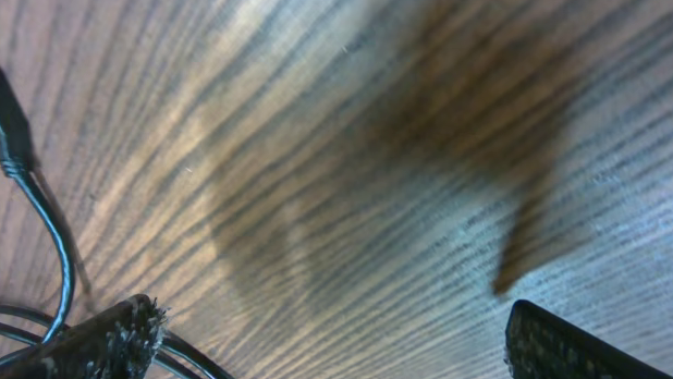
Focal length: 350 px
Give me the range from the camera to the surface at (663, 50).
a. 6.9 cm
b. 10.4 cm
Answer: a
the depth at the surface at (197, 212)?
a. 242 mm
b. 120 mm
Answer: b
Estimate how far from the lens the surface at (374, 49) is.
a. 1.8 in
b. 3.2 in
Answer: b
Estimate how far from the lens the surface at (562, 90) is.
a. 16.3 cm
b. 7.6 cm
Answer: b
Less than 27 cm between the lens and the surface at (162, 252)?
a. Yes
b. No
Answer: a
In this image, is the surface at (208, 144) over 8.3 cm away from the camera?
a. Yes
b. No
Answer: a
